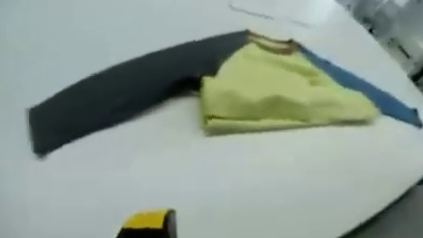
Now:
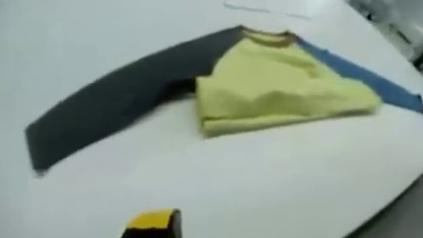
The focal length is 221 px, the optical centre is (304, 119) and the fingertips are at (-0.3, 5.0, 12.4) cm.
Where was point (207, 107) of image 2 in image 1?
[211, 107]
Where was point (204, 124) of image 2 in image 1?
[207, 122]
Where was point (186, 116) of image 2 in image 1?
[190, 114]
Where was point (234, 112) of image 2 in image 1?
[237, 113]
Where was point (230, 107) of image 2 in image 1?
[233, 108]
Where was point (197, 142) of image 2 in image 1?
[199, 140]
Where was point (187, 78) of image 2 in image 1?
[193, 77]
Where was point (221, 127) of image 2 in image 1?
[223, 126]
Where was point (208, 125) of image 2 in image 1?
[211, 123]
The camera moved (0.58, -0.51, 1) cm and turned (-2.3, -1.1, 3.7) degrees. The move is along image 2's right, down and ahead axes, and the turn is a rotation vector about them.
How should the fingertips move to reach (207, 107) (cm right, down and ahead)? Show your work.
Same point in image 1: (211, 107)
Lens distortion: small
Without the rotation = (211, 107) rotated by (2.3, 1.1, -3.7) degrees = (215, 104)
Shift in x = 215 − 207 = 8 px, too small to triangulate
Estimated depth ≈ 25.6 cm
Right of the camera ≈ -12.1 cm
Down from the camera ≈ -1.5 cm
Offset = (right, down, depth) − fingertips = (-12.1, -1.5, 25.6) − (-0.3, 5.0, 12.4) = (-11.8, -6.5, 13.2) cm
Would the fingertips close on that exact spot? no
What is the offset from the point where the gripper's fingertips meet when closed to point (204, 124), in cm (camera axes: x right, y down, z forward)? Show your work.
Same point in image 1: (207, 122)
Lens distortion: small
Without the rotation = (207, 122) rotated by (2.3, 1.1, -3.7) degrees = (212, 119)
Shift in x = 212 − 204 = 8 px, too small to triangulate
Estimated depth ≈ 25.4 cm
Right of the camera ≈ -12.4 cm
Down from the camera ≈ 0.6 cm
Offset = (right, down, depth) − fingertips = (-12.4, 0.6, 25.4) − (-0.3, 5.0, 12.4) = (-12.1, -4.4, 13.0) cm
Would the fingertips close on that exact spot? no
